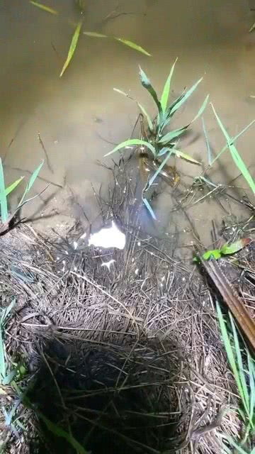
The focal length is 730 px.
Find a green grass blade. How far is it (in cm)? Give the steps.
Location: (230, 352)
Endpoints: (216, 303), (246, 409)
Size in pixels = √((246 - 216)² + (409 - 303)²) = 110 px
Real size ≈ 18.0 cm
Depth = focal length × real size / size in pixels = 730 × 18.0 / 110 = 119.5 cm
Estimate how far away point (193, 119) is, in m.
1.307
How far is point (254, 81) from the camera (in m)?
1.311
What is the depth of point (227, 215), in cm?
128.8
